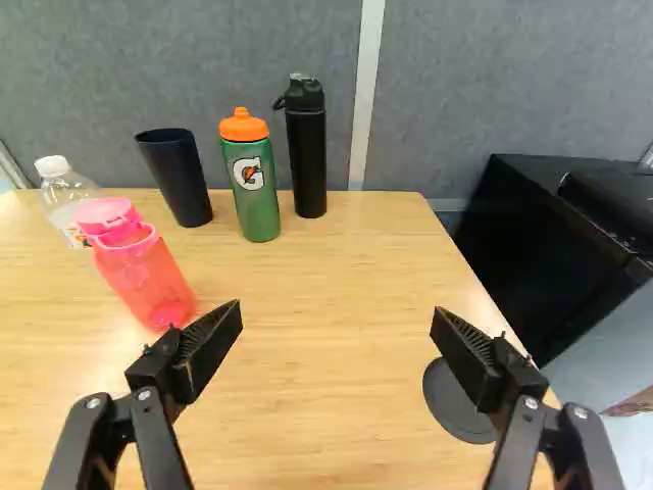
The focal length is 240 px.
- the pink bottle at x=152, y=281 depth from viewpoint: 262 millimeters
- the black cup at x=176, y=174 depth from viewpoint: 422 millimeters
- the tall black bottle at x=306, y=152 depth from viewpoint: 449 millimeters
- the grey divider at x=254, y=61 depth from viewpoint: 484 millimeters
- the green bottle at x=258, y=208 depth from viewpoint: 424 millimeters
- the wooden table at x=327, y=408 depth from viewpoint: 261 millimeters
